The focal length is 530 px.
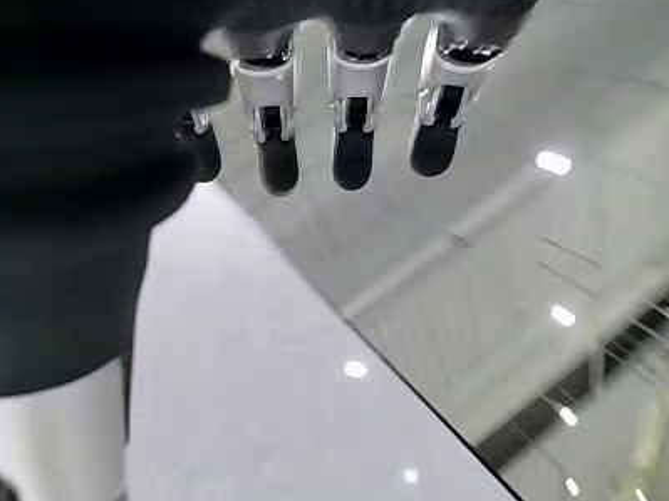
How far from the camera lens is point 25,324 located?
0.059 m

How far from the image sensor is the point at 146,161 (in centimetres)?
6.2

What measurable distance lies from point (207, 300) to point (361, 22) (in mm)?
696

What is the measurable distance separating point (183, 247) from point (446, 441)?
0.492m

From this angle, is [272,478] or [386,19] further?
[272,478]

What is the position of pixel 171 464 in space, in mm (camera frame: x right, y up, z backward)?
(-179, -236, -557)

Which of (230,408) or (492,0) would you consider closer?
(492,0)

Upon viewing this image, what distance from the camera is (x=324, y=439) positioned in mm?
580

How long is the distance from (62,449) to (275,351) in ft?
2.022

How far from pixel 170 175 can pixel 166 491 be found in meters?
0.561

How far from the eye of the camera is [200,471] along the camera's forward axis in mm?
550

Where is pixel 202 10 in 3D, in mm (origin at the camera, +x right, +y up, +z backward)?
(-14, 26, -59)

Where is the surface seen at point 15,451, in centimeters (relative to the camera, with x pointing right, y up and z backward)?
(-4.1, -2.6, -6.5)

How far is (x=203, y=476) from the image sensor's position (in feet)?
1.791

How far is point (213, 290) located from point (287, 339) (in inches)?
5.75

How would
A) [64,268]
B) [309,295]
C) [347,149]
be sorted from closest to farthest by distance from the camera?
[64,268] → [347,149] → [309,295]

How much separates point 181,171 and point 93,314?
21 mm

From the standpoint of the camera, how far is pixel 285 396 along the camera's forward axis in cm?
62.2

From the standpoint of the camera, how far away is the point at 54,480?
6.9 centimetres

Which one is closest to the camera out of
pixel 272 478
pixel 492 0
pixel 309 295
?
pixel 492 0

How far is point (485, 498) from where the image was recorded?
53.3 cm

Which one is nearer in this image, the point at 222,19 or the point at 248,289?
the point at 222,19

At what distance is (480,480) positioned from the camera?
0.549 m
